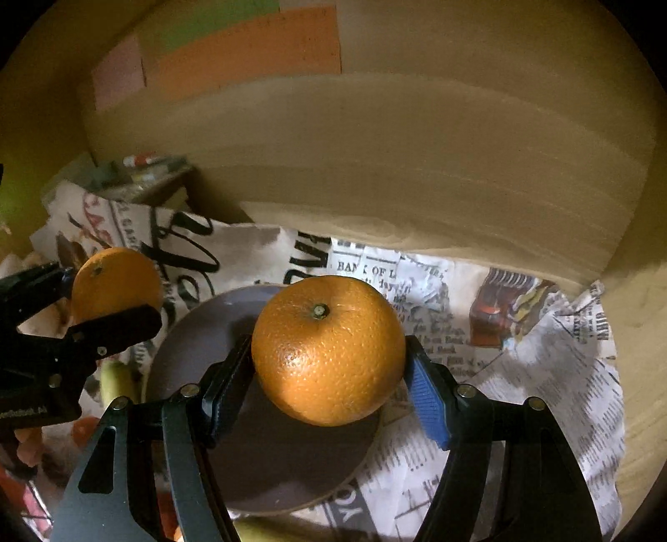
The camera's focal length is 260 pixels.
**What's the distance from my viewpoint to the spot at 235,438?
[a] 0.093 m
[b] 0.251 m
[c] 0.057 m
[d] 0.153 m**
d

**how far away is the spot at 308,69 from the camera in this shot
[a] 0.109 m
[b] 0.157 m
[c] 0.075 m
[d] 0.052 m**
b

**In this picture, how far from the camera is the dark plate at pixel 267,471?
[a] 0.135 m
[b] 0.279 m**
a

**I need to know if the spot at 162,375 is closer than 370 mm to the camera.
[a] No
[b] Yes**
b

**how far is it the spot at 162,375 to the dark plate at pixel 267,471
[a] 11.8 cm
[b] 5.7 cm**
a

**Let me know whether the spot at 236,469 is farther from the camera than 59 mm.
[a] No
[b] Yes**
b

